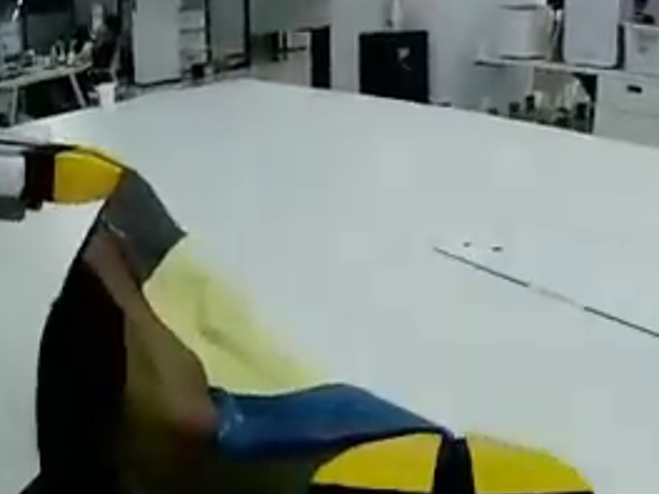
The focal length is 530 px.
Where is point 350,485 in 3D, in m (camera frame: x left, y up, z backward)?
(-0.002, -0.044, -0.092)

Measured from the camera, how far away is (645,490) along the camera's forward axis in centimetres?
24.1

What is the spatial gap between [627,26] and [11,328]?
96.16 inches

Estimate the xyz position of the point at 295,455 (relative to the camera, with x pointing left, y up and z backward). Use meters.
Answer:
(0.012, -0.061, -0.147)

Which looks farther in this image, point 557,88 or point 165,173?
point 557,88

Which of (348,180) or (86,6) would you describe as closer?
(348,180)

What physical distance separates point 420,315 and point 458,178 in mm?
350

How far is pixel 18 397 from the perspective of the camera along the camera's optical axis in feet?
1.193

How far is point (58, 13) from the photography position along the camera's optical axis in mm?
5335

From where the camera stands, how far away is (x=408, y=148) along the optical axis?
0.899 meters

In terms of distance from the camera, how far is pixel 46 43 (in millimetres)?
5380

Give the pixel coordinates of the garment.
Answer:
[153, 385]

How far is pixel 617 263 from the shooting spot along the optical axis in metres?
0.472

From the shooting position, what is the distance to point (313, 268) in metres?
0.534

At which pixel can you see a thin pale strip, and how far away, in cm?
[565,293], 44.0 cm

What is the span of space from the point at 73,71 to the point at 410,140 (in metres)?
4.876

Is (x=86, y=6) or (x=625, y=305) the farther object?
(x=86, y=6)

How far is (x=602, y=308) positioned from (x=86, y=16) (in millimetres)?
6627

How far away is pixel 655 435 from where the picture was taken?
275mm
